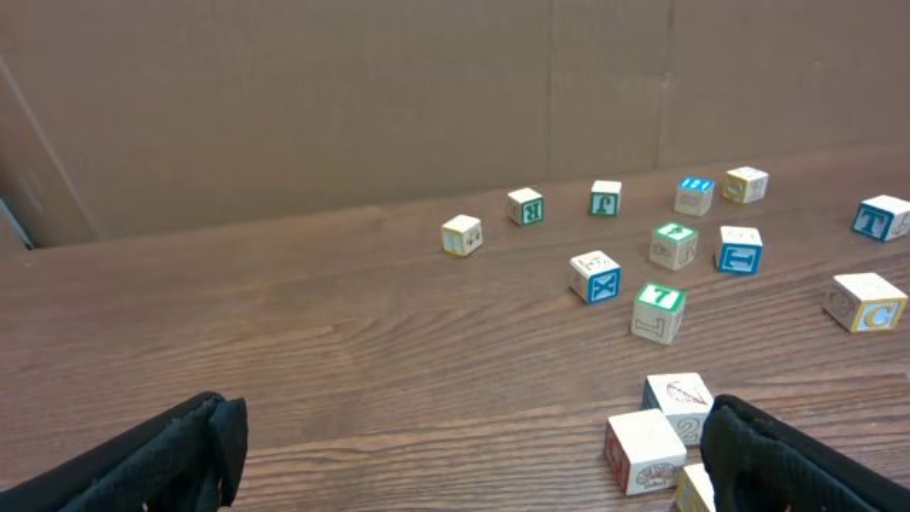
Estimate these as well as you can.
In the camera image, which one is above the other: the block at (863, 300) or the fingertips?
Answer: The block at (863, 300)
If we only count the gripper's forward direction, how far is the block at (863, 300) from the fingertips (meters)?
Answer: 0.200 meters
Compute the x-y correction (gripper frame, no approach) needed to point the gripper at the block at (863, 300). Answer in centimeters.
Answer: Right: 28.0 centimeters, then down: 9.3 centimeters
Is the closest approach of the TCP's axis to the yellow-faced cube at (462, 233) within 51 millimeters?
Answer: No
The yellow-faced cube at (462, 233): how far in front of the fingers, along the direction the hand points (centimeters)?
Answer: 35.4 centimeters
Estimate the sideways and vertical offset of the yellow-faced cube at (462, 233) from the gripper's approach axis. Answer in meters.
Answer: Right: 0.006 meters, then down: 0.110 meters
